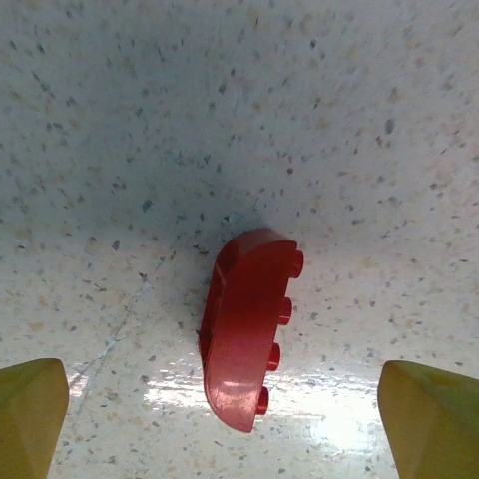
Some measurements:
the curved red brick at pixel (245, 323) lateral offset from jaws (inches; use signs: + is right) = +0.3
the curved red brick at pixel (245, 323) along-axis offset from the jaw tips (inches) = 1.1
